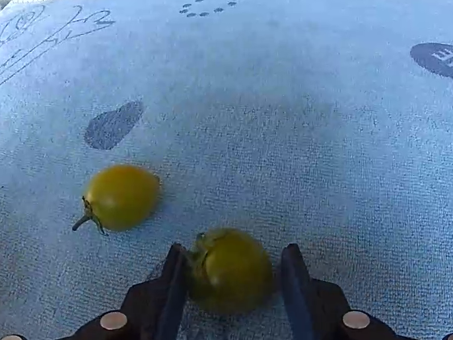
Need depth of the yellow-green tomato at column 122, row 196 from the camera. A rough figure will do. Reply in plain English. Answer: 0.13 meters.
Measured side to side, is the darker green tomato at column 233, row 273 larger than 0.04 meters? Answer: No
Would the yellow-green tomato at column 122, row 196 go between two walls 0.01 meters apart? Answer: No
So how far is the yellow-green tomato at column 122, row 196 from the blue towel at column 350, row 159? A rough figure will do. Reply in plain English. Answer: Around 0.10 meters.
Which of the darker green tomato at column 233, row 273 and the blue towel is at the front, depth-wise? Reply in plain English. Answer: The closer one is the darker green tomato.
